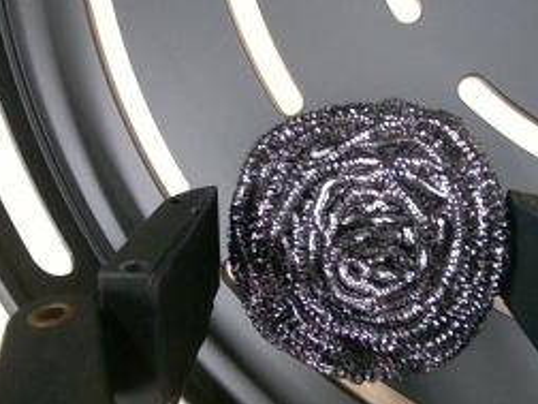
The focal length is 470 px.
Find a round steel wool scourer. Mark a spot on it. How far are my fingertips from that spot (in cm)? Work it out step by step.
Where the fingertips would meet: pixel (349, 210), depth ≈ 11.2 cm
Round steel wool scourer: pixel (368, 225), depth ≈ 7.7 cm
Forward = object depth − fingertip depth = 7.7 − 11.2 = -3.5 cm
Right of the fingertips ≈ 0.0 cm
Down from the fingertips ≈ 0.0 cm
Distance = √(forward² + right² + down²) = √((-3.5)² + 0.0² + 0.0²) = 3.5 cm
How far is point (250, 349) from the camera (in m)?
0.117
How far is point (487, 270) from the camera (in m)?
0.079
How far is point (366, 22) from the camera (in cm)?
12.7
